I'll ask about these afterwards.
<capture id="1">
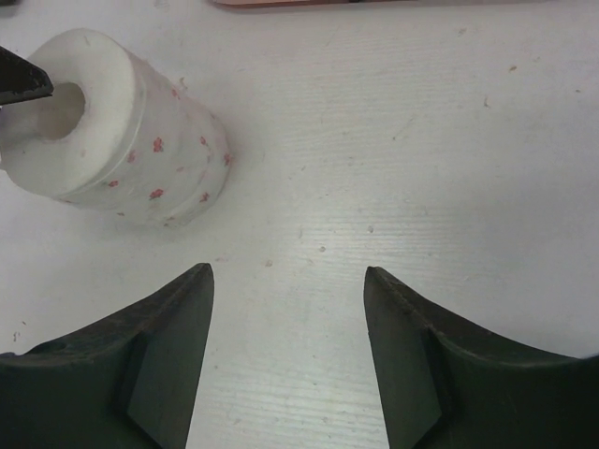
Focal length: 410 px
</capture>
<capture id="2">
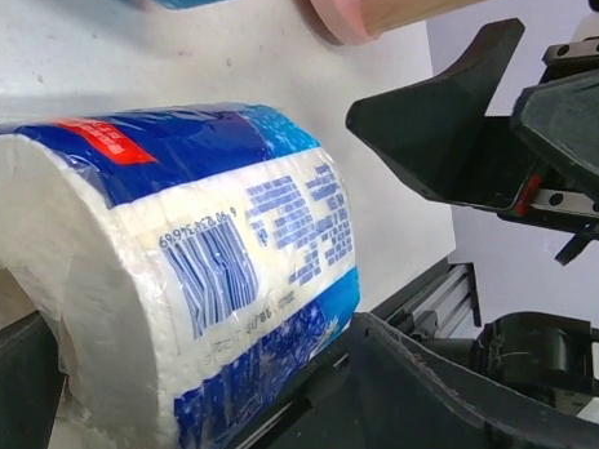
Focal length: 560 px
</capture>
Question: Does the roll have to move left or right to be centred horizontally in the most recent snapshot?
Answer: Right.

